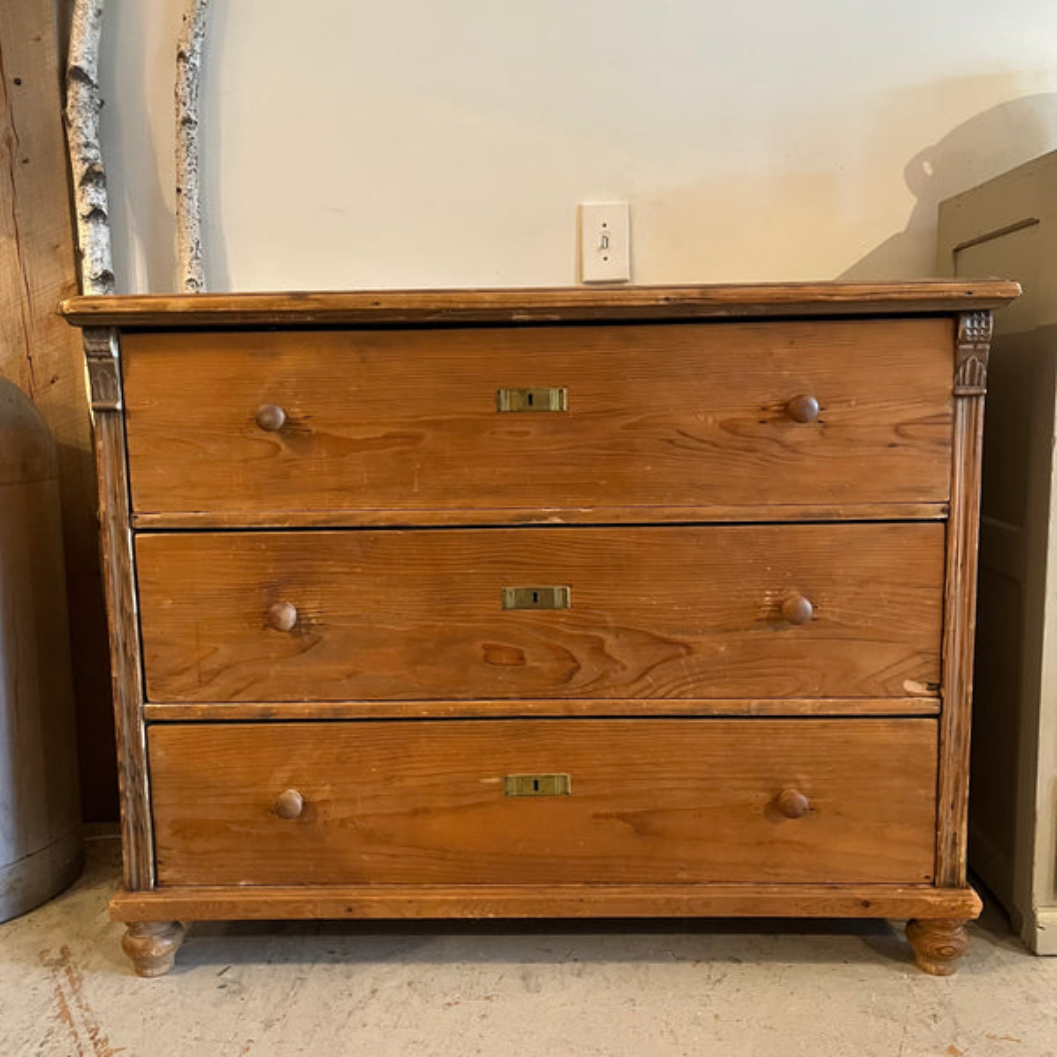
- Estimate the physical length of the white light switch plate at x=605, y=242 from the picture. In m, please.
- 0.11 meters or so.
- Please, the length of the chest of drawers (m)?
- Estimated 1.02 meters.
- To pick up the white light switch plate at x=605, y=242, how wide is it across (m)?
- Around 0.07 meters, I'd say.
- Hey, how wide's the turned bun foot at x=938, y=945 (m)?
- Maybe 0.07 meters.
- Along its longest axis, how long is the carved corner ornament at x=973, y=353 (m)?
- Maybe 0.10 meters.
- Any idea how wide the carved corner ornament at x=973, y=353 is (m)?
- Approximately 0.04 meters.
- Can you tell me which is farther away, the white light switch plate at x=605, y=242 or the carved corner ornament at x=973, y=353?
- The white light switch plate is the more distant one.
